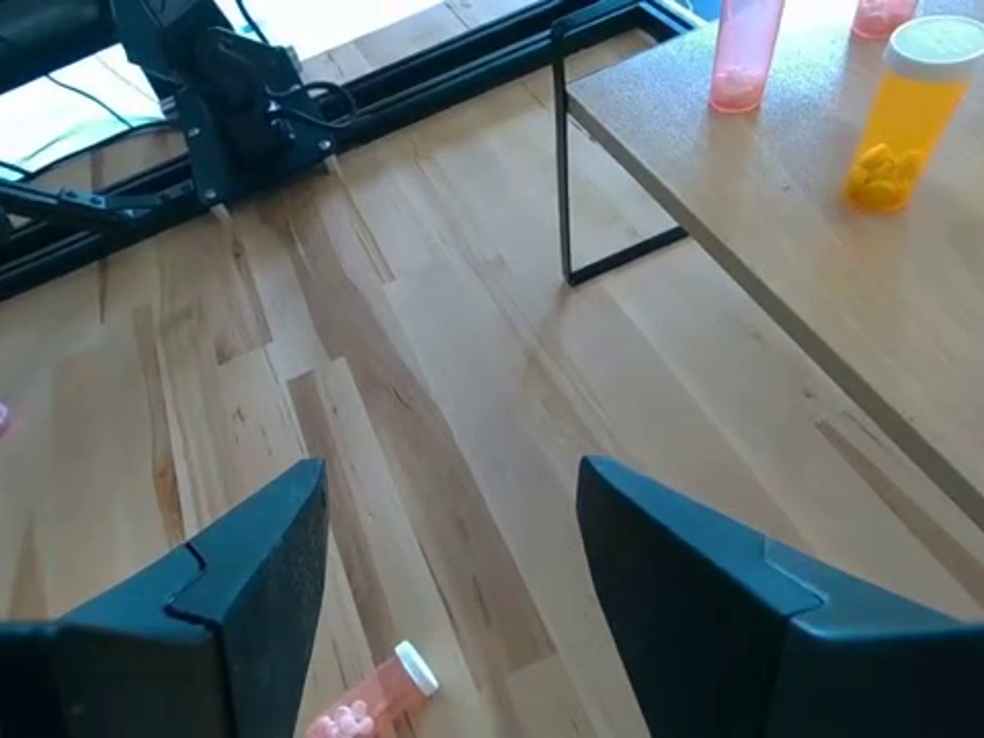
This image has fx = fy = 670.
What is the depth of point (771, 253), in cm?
24.8
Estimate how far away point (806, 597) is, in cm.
6.2
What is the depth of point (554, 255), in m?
0.469
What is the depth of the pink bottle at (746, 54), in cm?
28.0
